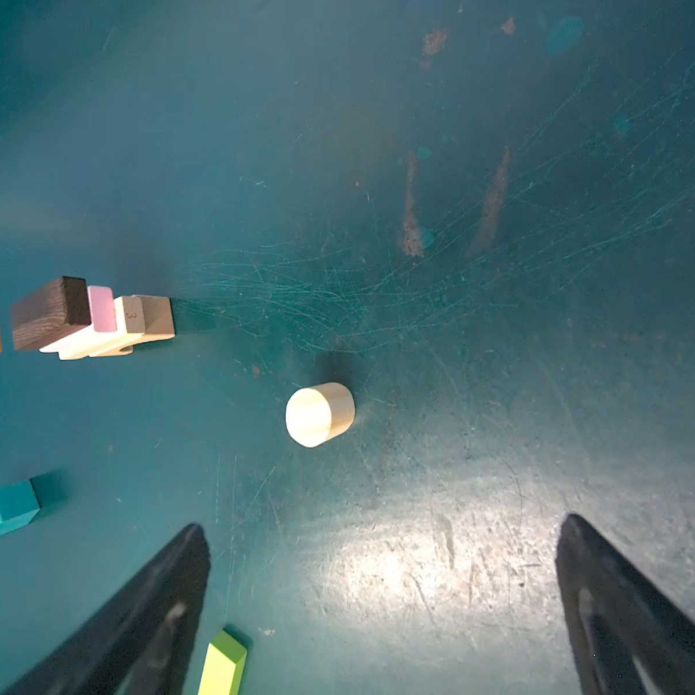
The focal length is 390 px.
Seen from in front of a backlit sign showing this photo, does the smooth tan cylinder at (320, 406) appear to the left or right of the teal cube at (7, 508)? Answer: Right
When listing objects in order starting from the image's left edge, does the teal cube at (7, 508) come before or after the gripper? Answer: Before
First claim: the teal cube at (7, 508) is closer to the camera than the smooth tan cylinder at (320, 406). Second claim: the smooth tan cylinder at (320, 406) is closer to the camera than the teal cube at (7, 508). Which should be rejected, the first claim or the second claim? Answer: The first claim
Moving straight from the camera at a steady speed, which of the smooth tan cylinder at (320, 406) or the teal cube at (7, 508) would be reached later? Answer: The teal cube
